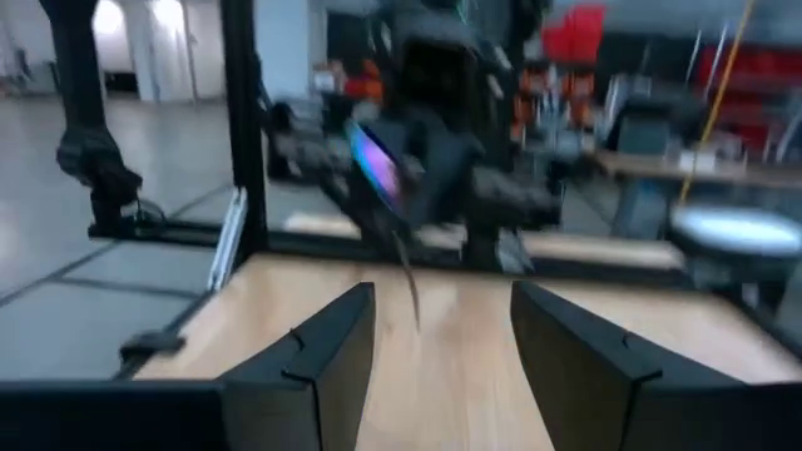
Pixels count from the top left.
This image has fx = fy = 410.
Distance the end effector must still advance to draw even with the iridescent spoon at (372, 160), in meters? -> 0.123m
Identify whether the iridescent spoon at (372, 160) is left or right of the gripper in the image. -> Left
